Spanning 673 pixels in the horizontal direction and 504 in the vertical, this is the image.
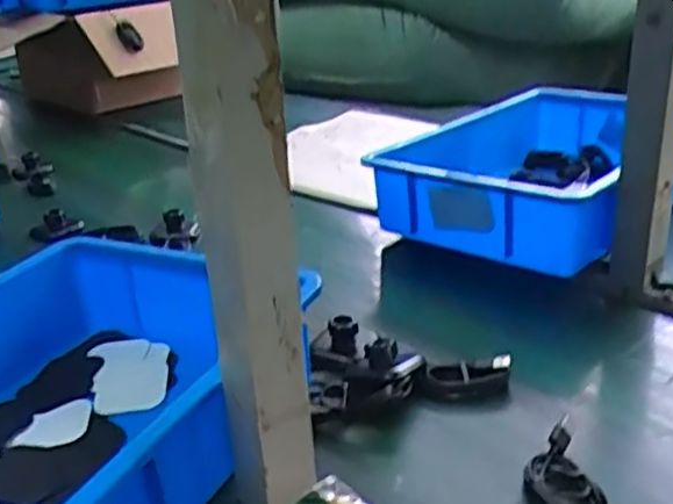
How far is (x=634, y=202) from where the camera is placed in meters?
0.711

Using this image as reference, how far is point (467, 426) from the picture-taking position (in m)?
0.594

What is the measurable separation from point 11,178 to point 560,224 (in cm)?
97.5

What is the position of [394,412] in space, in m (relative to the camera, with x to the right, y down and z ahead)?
(0.046, 0.127, 0.601)

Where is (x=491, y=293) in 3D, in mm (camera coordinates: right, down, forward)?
(162, 43, 803)

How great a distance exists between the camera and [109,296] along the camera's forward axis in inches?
26.92

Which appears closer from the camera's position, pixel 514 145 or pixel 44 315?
pixel 44 315

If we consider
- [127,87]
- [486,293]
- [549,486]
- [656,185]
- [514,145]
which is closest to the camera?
[549,486]

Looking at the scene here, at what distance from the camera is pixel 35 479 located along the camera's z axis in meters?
0.543

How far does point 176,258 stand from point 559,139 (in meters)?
0.651

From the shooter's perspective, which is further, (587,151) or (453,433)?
(587,151)

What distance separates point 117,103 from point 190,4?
124.5 centimetres

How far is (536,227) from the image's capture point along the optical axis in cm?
74.8

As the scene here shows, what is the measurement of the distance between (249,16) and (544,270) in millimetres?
489

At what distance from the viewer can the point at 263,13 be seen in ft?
1.176

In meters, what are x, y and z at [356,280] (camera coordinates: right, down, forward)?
(0.024, 0.034, 0.910)

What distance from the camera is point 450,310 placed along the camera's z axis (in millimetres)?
807

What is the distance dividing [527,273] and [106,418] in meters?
0.442

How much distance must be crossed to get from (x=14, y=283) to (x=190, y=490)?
0.271 m

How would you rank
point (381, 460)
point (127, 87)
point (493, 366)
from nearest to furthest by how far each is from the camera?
point (381, 460) < point (493, 366) < point (127, 87)

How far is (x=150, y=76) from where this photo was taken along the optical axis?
4.994ft

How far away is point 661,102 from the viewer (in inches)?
26.26

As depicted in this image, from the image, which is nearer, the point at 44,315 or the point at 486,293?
the point at 44,315
